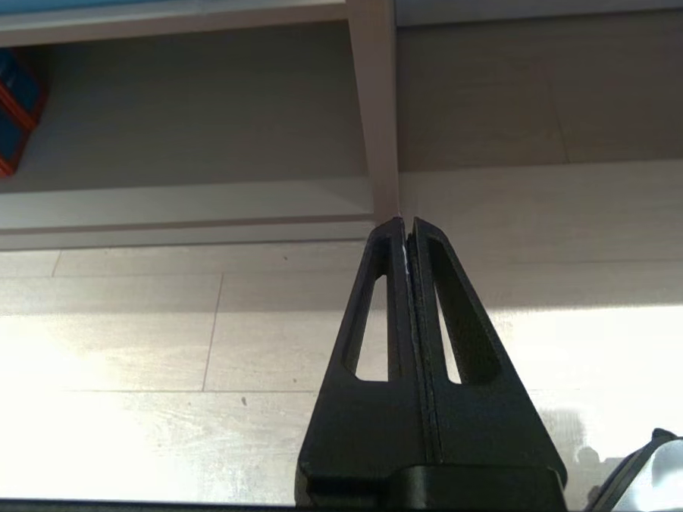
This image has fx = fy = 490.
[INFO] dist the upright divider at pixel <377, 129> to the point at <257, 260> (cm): 33.5
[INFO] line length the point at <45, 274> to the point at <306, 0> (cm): 68.3
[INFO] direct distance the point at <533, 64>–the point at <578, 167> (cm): 25.6
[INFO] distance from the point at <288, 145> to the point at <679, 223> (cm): 64.3
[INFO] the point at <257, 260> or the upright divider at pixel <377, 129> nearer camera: upright divider at pixel <377, 129>
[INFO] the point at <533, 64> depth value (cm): 94.7
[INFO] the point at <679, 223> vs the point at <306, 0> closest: point at <306, 0>
